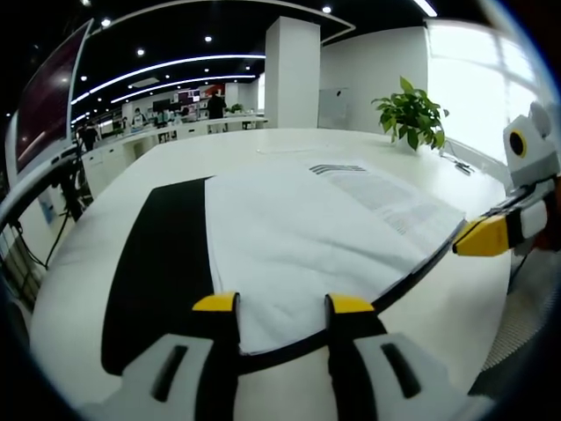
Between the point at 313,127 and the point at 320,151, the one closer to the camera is the point at 320,151.
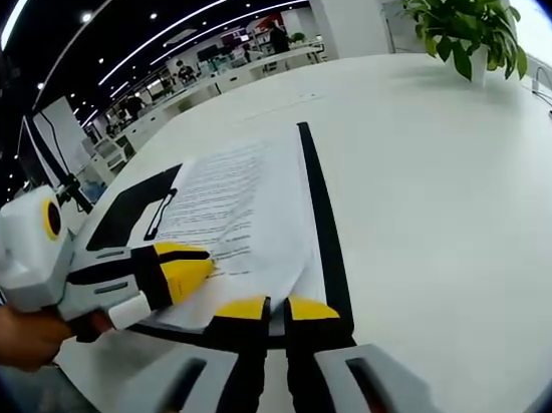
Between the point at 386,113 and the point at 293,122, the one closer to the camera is the point at 386,113.
